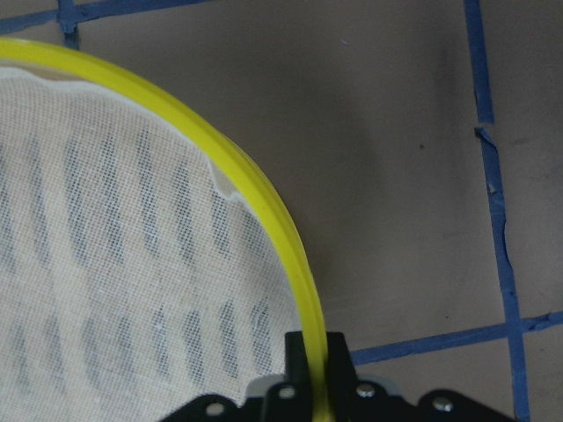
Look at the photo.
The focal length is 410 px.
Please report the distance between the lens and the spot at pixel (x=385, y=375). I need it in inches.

10.4

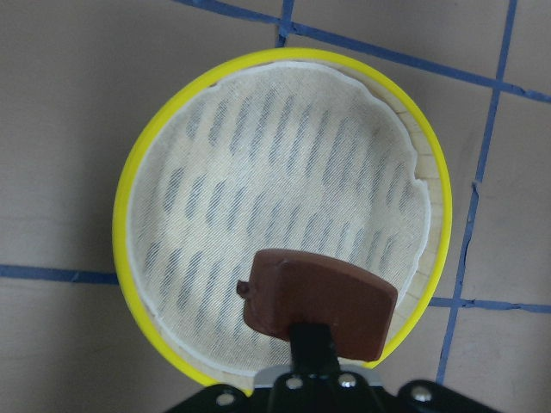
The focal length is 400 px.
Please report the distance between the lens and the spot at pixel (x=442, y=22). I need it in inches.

15.5

